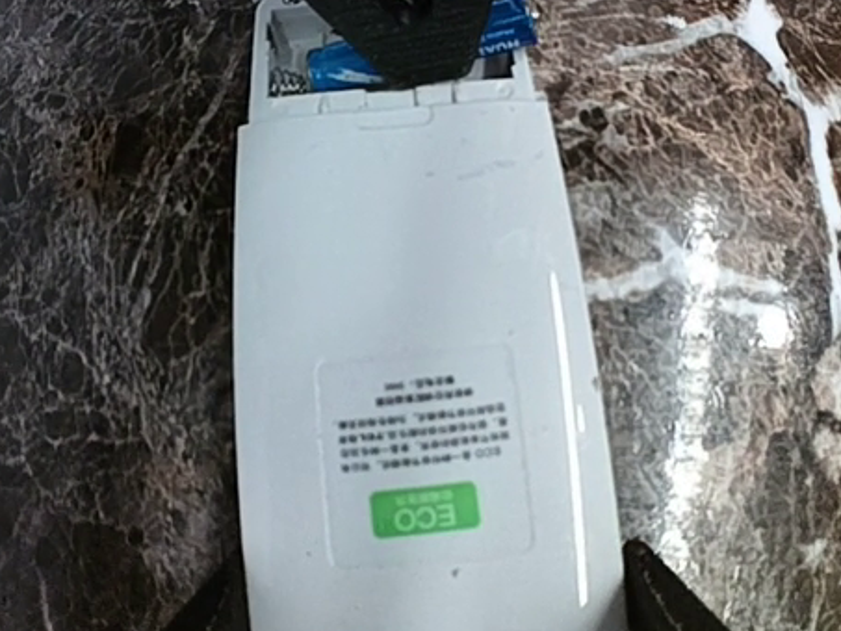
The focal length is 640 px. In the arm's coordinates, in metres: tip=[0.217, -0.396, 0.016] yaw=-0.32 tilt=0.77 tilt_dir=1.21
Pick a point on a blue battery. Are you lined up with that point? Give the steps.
Blue battery: at (338, 67)
Where the gripper would land if lowered vertically: (443, 579)
Gap right in the image ≈ -0.017 m
Gap up in the image ≈ 0.087 m
Image right, in the arm's axes = (cos(yaw), sin(yaw)) = (cos(-0.32), sin(-0.32)) = (0.949, -0.315)
Image up, in the arm's axes = (-sin(yaw), cos(yaw)) = (0.315, 0.949)
Move = gap right × image right + gap up × image up = -0.017 × (0.949, -0.315) + 0.087 × (0.315, 0.949) = (0.011, 0.088) m
Target = tip + move = (0.217, -0.396) + (0.011, 0.088) = (0.228, -0.308) m
Distance to move = √(0.011² + 0.088²) = 0.089 m
Lined up (within 0.02 m)? 0.089 ≥ 0.02, so no
